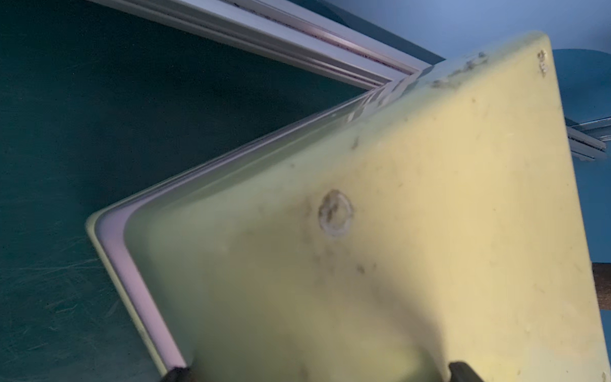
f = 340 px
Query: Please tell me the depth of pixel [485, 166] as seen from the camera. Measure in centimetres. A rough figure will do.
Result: That's 11 centimetres.
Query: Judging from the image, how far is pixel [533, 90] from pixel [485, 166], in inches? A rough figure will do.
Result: Straight line: 2 inches.
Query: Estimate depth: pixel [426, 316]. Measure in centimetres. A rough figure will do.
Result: The camera is 9 centimetres from pixel [426, 316].
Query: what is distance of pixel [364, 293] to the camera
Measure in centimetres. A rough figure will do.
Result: Somewhere near 8 centimetres.
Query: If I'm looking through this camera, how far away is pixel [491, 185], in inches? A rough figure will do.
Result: The camera is 4 inches from pixel [491, 185].
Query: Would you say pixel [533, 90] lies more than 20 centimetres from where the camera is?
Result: no
